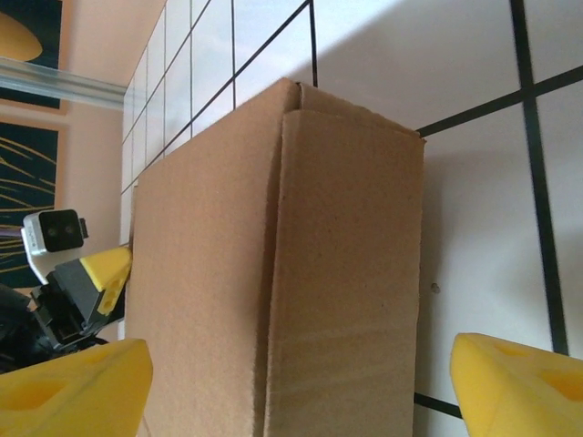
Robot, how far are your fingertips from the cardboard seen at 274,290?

Around 18mm to the cardboard seen at 274,290.

